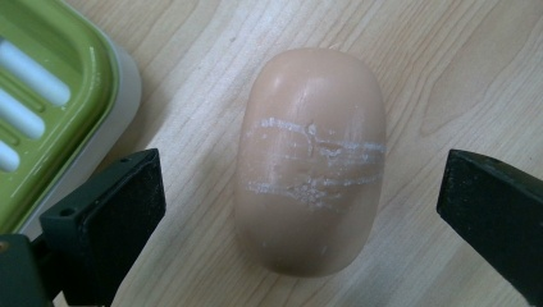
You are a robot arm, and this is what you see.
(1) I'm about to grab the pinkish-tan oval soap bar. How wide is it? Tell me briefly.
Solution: Roughly 5 cm.
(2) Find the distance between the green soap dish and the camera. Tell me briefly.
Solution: Looks like 11 cm.
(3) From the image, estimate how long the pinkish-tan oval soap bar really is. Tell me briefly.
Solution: around 9 cm
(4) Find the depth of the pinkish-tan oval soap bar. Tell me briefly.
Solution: Maybe 10 cm.
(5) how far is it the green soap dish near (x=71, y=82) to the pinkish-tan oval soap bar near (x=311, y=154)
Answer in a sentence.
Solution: I'd say 10 cm.
